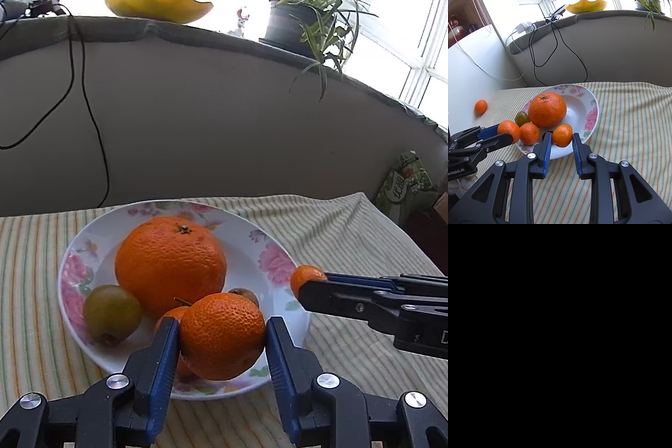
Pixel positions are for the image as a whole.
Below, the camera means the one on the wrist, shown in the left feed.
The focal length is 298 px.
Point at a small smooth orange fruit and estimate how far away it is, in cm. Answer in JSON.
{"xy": [305, 275], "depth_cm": 17.3}
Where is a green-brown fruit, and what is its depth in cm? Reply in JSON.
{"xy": [112, 311], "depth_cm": 14.8}
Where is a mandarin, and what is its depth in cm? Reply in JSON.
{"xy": [221, 336], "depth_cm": 10.6}
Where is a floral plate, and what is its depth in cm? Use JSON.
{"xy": [74, 285], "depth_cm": 17.5}
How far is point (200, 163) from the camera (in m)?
0.526
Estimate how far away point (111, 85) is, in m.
0.365
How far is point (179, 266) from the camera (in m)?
0.169
